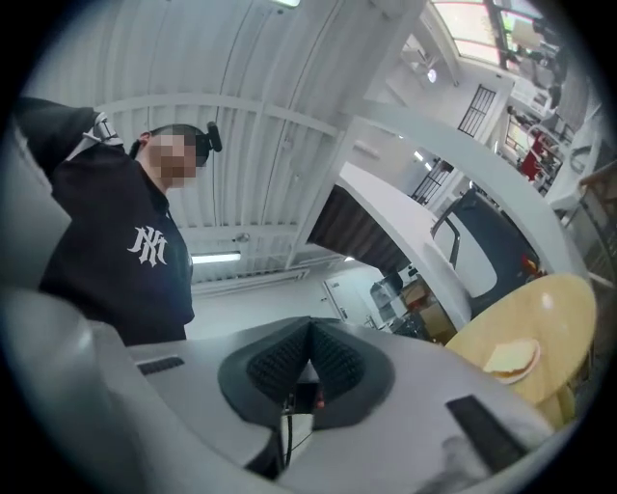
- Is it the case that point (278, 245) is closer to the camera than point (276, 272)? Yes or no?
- yes
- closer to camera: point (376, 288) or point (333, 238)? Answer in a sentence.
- The nearer one is point (376, 288).
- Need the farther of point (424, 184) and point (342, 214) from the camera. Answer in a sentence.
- Point (424, 184), it's more distant.
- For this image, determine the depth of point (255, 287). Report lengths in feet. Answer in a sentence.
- It's roughly 10.2 ft from the lens.
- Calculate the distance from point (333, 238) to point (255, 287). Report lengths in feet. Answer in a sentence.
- I'd say 6.6 ft.
